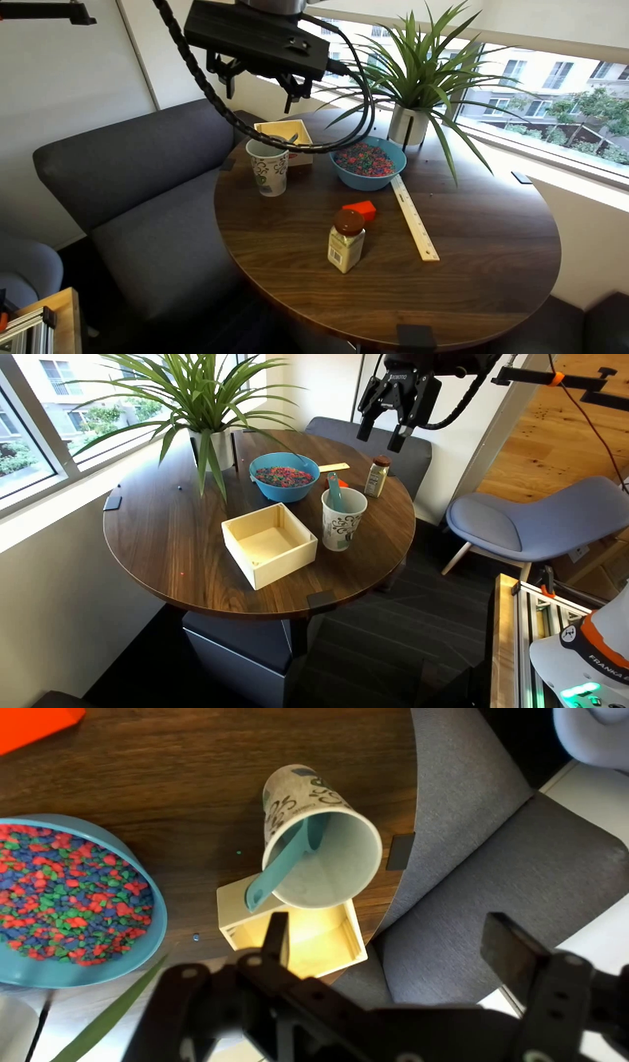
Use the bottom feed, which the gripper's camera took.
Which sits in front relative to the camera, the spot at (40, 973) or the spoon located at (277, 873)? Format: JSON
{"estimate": "spoon located at (277, 873)"}

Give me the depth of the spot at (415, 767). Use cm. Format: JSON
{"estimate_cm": 35.6}

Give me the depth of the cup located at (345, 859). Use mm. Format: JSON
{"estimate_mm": 298}

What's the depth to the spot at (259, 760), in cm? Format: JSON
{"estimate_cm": 31.5}

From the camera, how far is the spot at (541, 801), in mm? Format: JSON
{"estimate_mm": 1275}

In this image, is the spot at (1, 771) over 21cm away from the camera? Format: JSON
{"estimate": true}

